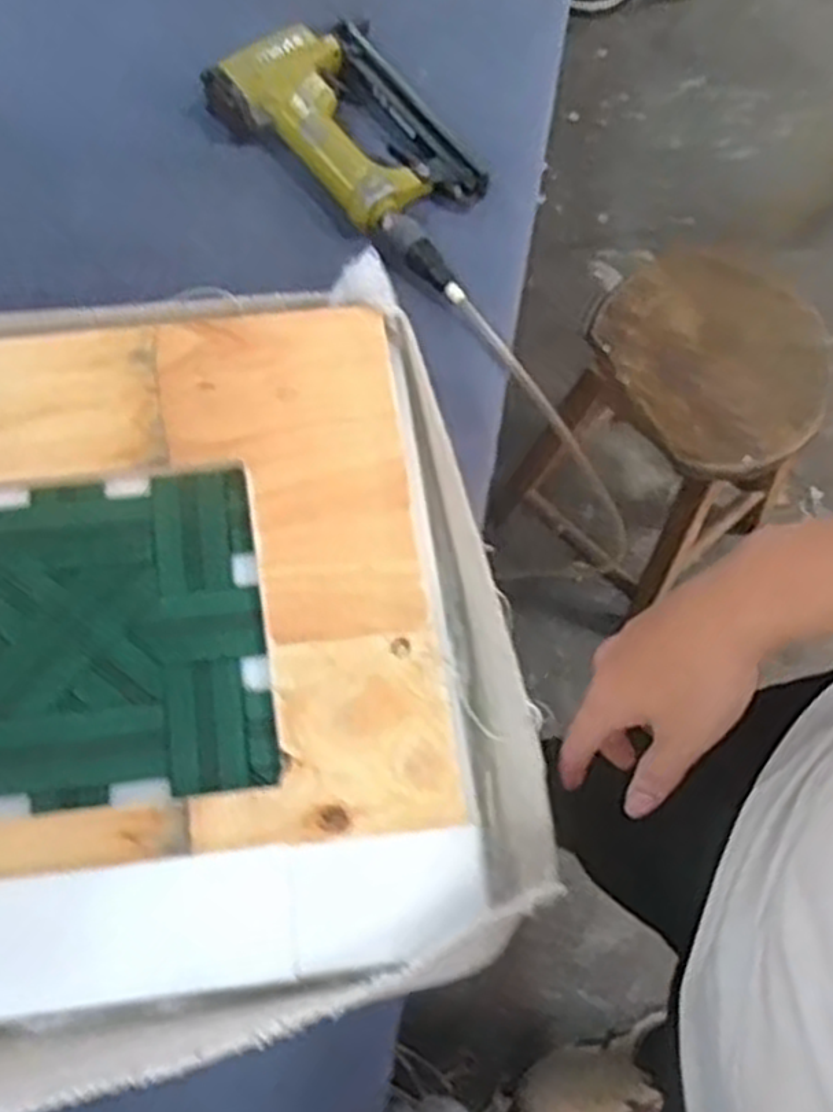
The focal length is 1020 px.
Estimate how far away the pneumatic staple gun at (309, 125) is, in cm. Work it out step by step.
Opposite edges: (202, 79), (466, 295)
Actual size ≈ 26.4 cm
Size in the image = √((466 - 202)² + (295 - 79)²) = 341 px
Distance from the camera = focal length × actual size / size in the image = 1020 × 26.4 / 341 = 79.0 cm
